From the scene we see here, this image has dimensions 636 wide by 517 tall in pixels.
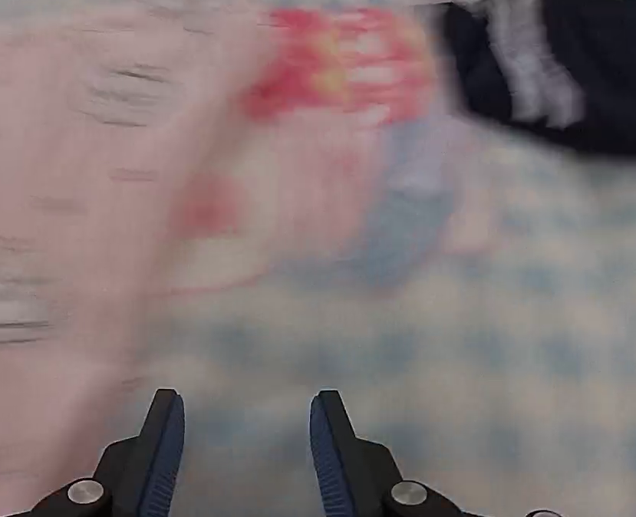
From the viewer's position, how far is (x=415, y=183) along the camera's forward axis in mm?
188

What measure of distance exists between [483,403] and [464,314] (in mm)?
33

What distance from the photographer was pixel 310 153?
0.623 ft

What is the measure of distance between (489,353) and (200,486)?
106mm

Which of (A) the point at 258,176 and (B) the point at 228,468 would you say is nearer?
(B) the point at 228,468

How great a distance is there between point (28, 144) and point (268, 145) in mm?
108

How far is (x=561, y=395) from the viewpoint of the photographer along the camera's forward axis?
0.153 m

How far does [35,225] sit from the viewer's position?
159 mm

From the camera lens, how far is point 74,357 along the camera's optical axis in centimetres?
13.7

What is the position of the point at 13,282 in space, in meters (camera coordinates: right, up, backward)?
(-0.110, -0.007, -0.146)

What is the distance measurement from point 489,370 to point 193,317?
10.3cm

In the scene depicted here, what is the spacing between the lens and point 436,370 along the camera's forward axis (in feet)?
0.497

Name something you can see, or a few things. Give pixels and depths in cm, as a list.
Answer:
- soft blue-and-cream checked blanket [591, 337]: 16.7 cm

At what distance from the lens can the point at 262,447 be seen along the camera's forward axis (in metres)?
0.134

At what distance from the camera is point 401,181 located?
0.188 m

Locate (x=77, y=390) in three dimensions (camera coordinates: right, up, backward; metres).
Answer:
(-0.075, -0.042, -0.132)
